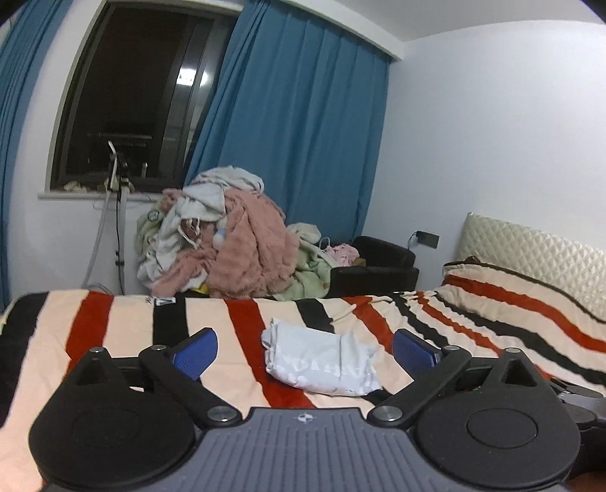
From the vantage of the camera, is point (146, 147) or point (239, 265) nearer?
point (239, 265)

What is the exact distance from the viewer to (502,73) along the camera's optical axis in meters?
1.191

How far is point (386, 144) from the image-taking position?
2.103m

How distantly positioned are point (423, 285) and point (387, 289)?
0.355m

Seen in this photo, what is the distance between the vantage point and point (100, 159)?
53.71 inches

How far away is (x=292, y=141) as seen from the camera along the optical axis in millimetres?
1865

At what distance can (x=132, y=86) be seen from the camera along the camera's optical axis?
1.313 m

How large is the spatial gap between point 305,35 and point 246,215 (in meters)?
1.550

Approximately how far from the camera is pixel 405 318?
94.0 cm

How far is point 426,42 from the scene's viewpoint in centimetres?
166.3

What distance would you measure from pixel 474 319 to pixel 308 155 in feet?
5.008

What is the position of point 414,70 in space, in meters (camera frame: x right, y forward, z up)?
(0.893, 1.812, 1.606)

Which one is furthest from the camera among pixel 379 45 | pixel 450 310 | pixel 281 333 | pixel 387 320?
pixel 379 45

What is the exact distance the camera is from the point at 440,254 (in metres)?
1.694

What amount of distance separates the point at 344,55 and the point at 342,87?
318 mm

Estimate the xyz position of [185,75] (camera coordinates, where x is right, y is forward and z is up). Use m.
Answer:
(-0.824, 1.473, 1.283)

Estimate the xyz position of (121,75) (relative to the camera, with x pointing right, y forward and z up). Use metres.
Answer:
(-1.216, 1.234, 1.238)

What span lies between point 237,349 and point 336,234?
176.4 centimetres

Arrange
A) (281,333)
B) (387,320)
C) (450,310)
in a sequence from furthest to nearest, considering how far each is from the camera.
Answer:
(450,310)
(387,320)
(281,333)

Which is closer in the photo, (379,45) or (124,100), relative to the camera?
(124,100)

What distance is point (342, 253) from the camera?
1847 millimetres

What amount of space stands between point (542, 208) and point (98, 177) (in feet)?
8.630

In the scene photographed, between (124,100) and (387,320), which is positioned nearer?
(387,320)
